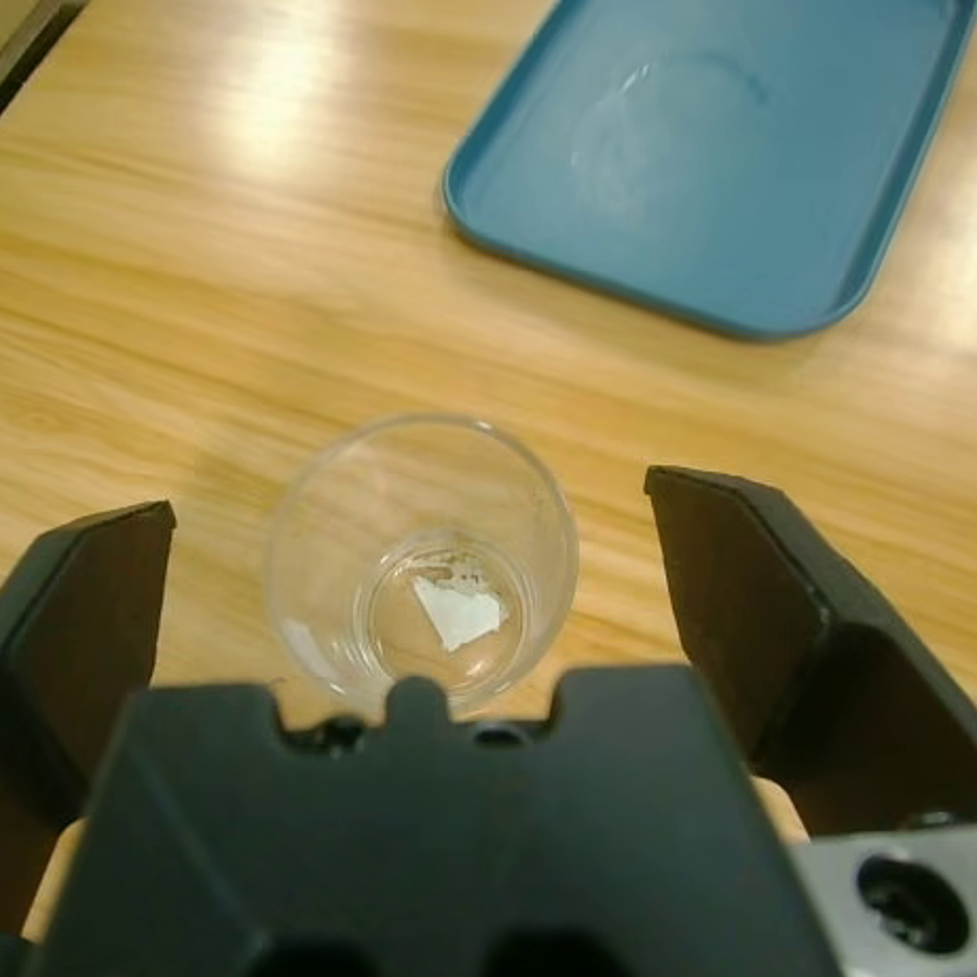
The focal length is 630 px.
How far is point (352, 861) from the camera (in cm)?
4.5
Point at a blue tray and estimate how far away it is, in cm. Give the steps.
Location: (705, 159)
Edges: (523, 52), (911, 186)
Size in pixels = √((911 - 523)² + (186 - 52)²) = 410 px
Physical size ≈ 17.1 cm
Distance = focal length × physical size / size in pixels = 630 × 17.1 / 410 = 26.3 cm
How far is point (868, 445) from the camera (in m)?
0.217
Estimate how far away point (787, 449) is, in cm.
22.1
